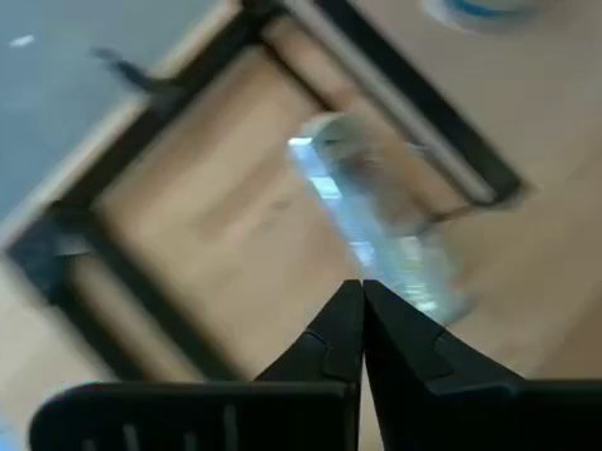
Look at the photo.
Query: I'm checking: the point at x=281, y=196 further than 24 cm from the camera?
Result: Yes.
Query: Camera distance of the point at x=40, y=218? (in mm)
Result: 333 mm.
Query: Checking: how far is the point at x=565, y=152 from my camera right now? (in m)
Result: 0.29 m.
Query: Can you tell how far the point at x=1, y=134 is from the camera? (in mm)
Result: 1199 mm.
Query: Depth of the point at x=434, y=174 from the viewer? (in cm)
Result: 31 cm.
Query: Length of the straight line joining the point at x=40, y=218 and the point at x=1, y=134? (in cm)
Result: 111 cm.
